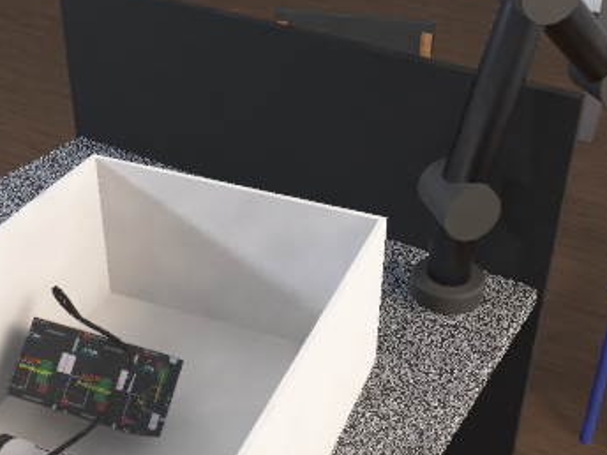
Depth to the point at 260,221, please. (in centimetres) Looks like 109 centimetres.
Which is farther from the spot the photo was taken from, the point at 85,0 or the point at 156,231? The point at 85,0 sits farther back.
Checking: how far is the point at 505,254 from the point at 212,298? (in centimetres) They're about 44 centimetres apart.
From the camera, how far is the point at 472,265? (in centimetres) About 124 centimetres.
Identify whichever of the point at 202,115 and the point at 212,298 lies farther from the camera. The farther one is the point at 202,115.
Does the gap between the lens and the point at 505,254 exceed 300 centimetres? No.
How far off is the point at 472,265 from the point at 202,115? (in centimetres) Straight line: 54 centimetres.
